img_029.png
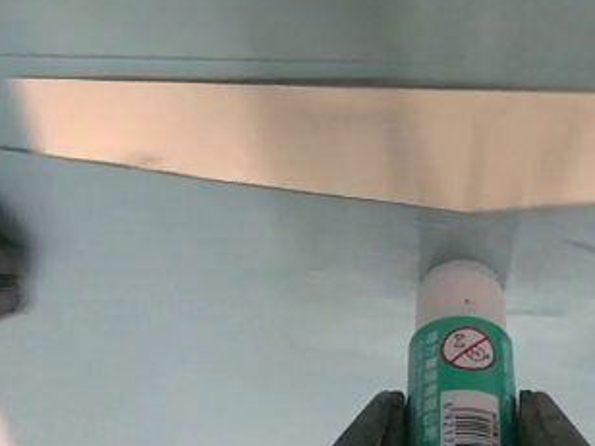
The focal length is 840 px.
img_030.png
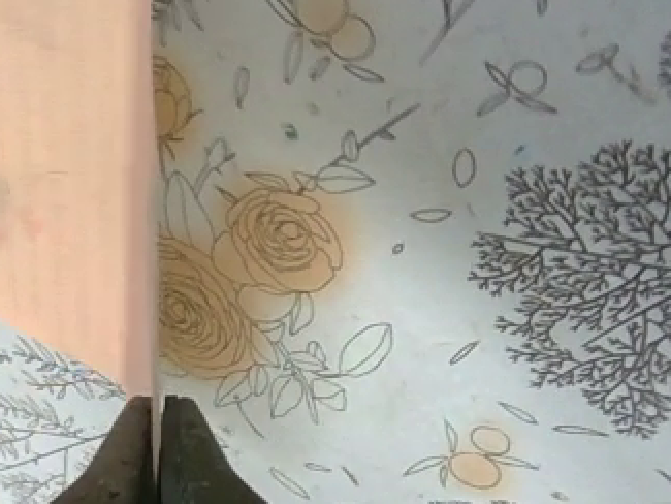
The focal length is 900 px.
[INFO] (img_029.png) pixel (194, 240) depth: 174 mm.
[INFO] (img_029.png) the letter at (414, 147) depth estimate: 153 mm.
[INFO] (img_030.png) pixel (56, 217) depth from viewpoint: 219 mm.
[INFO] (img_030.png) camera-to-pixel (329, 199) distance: 181 mm.
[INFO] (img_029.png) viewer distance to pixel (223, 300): 181 mm.
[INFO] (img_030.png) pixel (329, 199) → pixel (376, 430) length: 61 mm.
